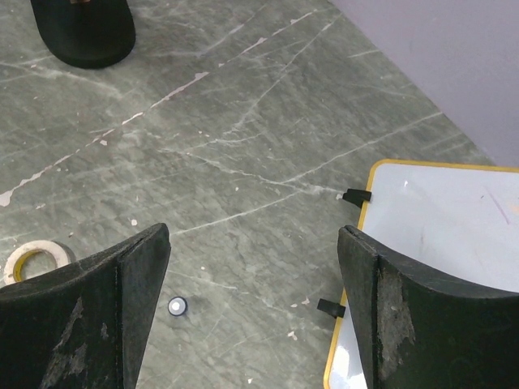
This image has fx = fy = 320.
Left/right offset of the whiteboard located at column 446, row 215 with respect to the end effector, in inches? Number only. Count right as positive.
=> 8.4
For this image, determine the depth of the whiteboard. Answer in inches. Number only.
=> 14.6
